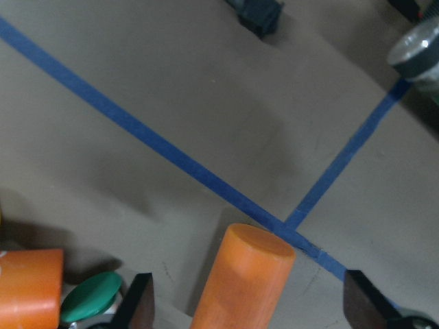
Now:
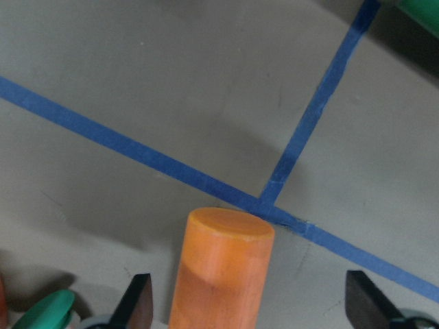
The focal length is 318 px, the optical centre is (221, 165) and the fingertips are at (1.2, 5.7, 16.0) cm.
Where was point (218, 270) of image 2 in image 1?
[247, 278]
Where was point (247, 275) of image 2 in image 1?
[270, 287]
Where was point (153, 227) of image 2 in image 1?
[193, 233]
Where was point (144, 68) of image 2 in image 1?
[211, 102]
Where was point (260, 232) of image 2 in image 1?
[285, 253]
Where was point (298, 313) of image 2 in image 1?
[299, 325]
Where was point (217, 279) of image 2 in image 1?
[244, 285]
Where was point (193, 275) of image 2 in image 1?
[224, 277]
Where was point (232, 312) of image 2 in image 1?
[252, 314]
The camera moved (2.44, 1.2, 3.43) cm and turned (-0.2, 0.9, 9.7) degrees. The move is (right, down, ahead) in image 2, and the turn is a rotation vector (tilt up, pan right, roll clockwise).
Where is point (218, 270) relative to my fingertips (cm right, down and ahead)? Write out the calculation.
Match in image 1: (247, 278)
Lens distortion: small
Corrected for the turn = (247, 278) rotated by (0.2, -0.9, -9.7) degrees = (260, 271)
Disparity in x = 260 - 218 = 42 px
Pixels from centre = 260 - 221 = 39 px
Depth = (focal length * move right - pixels from centre * move ahead) / disparity = (318 * 2.44 - 39 * 3.43) / 42 = (775.92 - 133.77) / 42 = 642.15 / 42 = 15.3 cm
Right of the camera = (x - centre x) * depth / focal length = (218 - 221) * 15.3 / 318 = -0.1 cm
Down from the camera = (y - centre y) * depth / focal length = (270 - 165) * 15.3 / 318 = 5.1 cm
Offset = (right, down, depth) - fingertips = (-0.1, 5.1, 15.3) - (1.2, 5.7, 16.0) = (-1.3, -0.6, -0.7) cm
Would the fingertips close on that exact spot? yes
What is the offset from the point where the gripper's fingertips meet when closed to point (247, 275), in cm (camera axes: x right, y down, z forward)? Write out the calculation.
Match in image 1: (270, 287)
Lens distortion: small
Corrected for the turn = (270, 287) rotated by (0.2, -0.9, -9.7) degrees = (285, 276)
Disparity in x = 285 - 247 = 38 px
Pixels from centre = 285 - 221 = 64 px
Depth = (focal length * move right - pixels from centre * move ahead) / disparity = (318 * 2.44 - 64 * 3.43) / 38 = (775.92 - 219.52) / 38 = 556.4 / 38 = 14.6 cm
Right of the camera = (x - centre x) * depth / focal length = (247 - 221) * 14.6 / 318 = 1.2 cm
Down from the camera = (y - centre y) * depth / focal length = (275 - 165) * 14.6 / 318 = 5.1 cm
Offset = (right, down, depth) - fingertips = (1.2, 5.1, 14.6) - (1.2, 5.7, 16.0) = (0.0, -0.6, -1.4) cm
Would the fingertips close on that exact spot? yes
